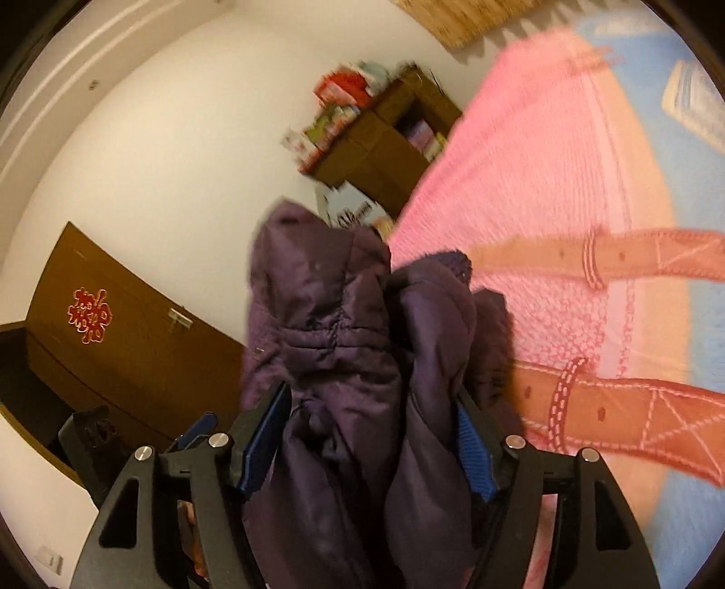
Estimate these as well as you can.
> Work out how far the surface at column 492, row 470 is from the surface at column 226, row 250. (in centimeters) Number only.
187.5
> Nearer to camera: the surface at column 492, row 470, or the surface at column 302, row 81?
surface at column 492, row 470
> From this vantage point, how far off is the surface at column 226, row 250 in centimeters? Number only.
163.3
> Has the surface at column 550, row 192 got more than 46 cm of space between it and the camera? Reply YES or NO.
NO.
> Depth estimate for the surface at column 263, row 443, please. (in centimeters) Number only.
7.9
